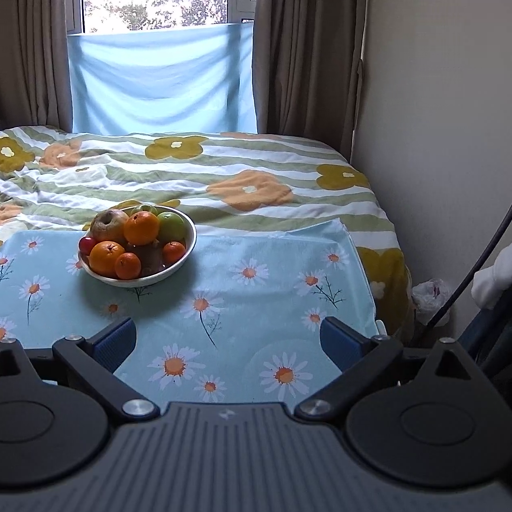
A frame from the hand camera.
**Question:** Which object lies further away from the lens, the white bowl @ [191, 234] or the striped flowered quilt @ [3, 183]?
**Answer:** striped flowered quilt

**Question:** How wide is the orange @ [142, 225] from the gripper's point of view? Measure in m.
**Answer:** 0.056

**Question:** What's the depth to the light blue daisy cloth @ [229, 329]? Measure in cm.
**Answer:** 38.9

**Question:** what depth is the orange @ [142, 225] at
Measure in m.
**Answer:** 0.437

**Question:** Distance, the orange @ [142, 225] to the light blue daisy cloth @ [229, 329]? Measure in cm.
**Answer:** 19.8

